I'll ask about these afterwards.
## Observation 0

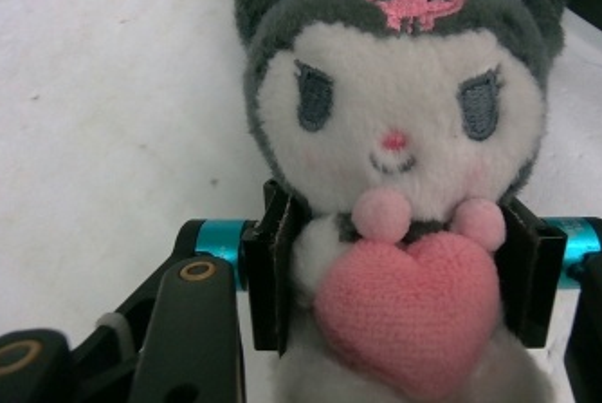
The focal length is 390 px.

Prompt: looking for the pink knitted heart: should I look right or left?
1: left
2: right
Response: 2

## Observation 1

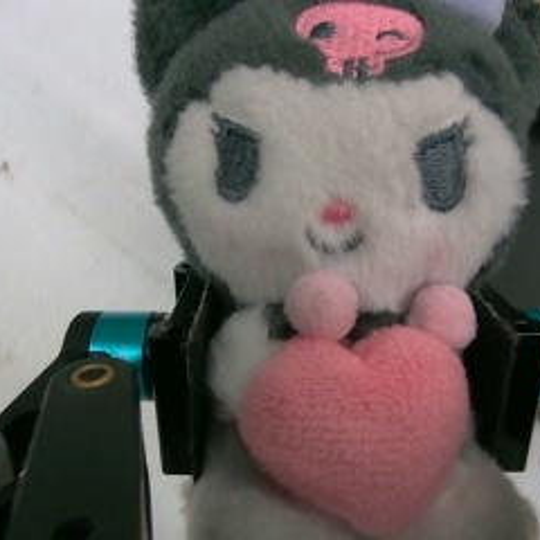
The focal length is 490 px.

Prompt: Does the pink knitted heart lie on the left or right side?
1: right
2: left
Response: 1

